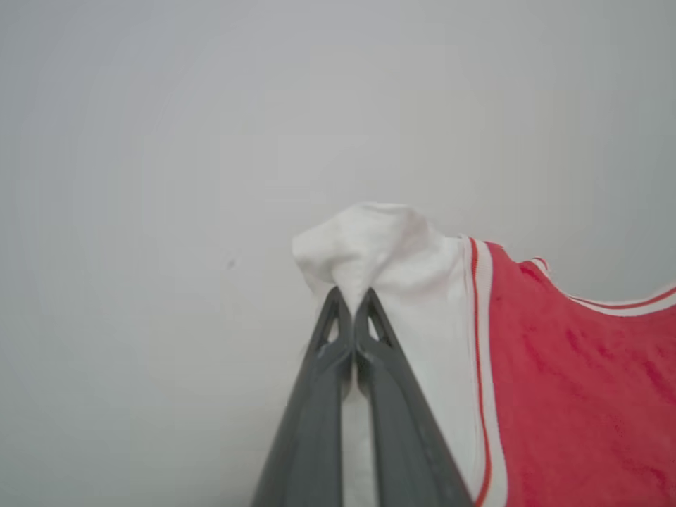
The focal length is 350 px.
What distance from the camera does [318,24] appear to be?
32.6cm

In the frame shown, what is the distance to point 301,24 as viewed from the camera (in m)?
0.32

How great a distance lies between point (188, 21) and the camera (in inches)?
11.98

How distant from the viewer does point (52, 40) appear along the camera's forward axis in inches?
11.29

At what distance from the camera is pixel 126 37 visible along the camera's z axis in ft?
0.97

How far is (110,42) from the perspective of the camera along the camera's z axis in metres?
0.29

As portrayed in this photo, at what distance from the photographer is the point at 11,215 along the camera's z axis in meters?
0.32

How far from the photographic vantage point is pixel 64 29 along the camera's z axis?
0.944 ft

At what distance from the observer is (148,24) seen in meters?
0.30

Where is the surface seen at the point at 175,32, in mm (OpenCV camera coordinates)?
(-145, -198, 304)
